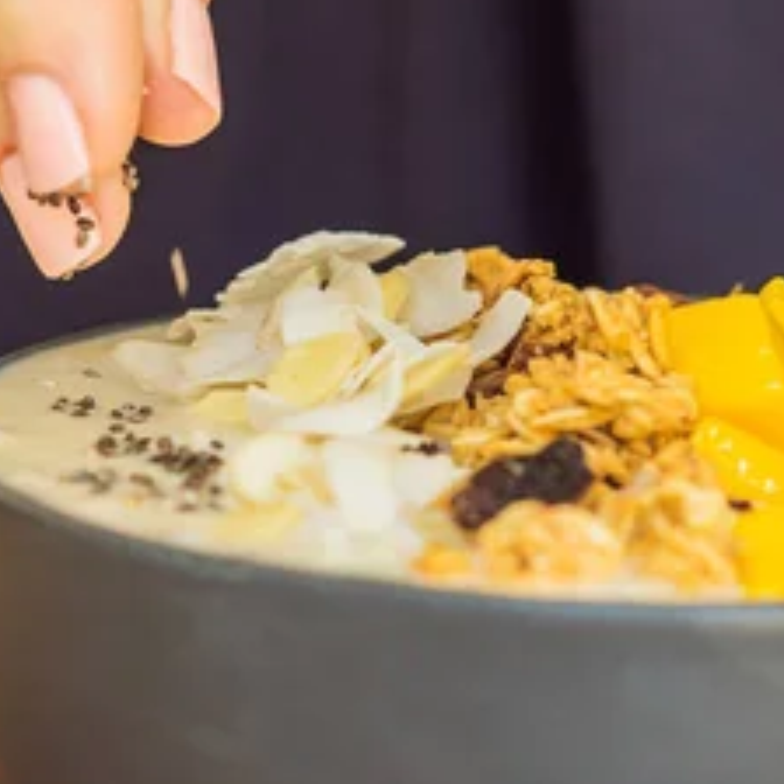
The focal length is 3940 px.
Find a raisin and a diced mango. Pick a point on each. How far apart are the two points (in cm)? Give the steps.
Raisin: at (523, 484), depth ≈ 41.1 cm
Diced mango: at (747, 372), depth ≈ 44.6 cm
Offset across the image ≈ 3.0 cm
Depth offset = 44.6 - 41.1 = 3.5 cm
Straight-line distance = sqrt(offset across the image^2 + depth offset^2) = sqrt(3.0^2 + 3.5^2) = 4.6 cm
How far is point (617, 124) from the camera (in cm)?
60.6
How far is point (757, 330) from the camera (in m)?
0.450
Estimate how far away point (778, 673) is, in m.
0.386
